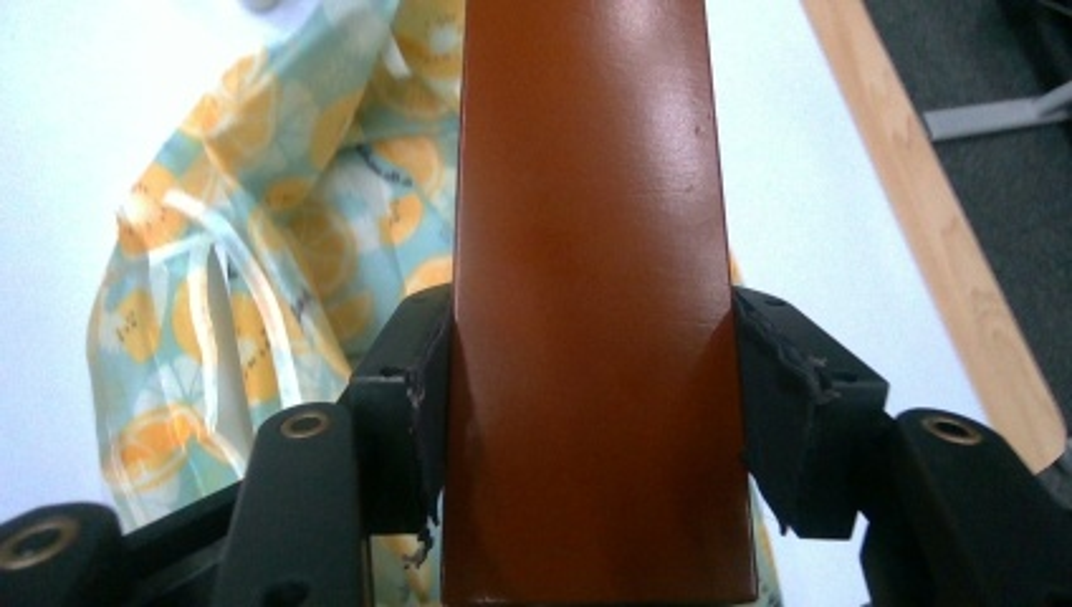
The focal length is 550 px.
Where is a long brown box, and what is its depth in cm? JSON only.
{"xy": [597, 499], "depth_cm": 7.7}
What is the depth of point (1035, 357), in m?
1.174
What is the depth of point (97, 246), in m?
0.235
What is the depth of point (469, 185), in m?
0.093
